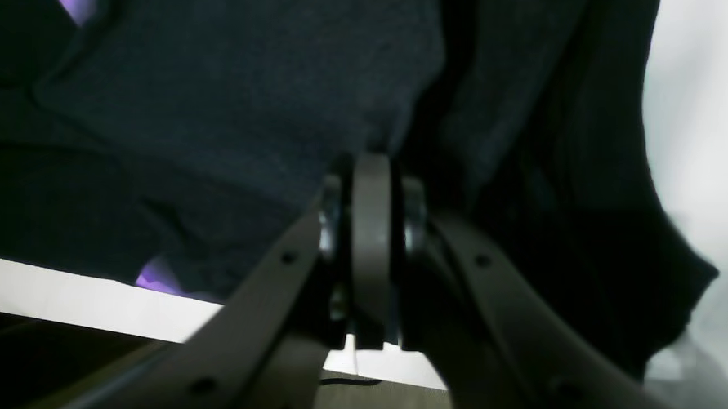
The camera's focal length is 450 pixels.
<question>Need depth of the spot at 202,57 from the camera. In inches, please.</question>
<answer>Roughly 7.3 inches.</answer>
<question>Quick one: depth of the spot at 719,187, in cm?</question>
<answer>Estimated at 14.2 centimetres.</answer>
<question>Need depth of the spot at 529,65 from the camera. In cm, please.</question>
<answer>14.0 centimetres or so.</answer>
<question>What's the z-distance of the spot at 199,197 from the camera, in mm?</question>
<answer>I'd say 203 millimetres.</answer>
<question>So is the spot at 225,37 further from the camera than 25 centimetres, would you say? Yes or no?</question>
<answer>no</answer>
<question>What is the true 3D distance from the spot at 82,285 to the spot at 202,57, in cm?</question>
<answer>Just about 18.8 centimetres.</answer>
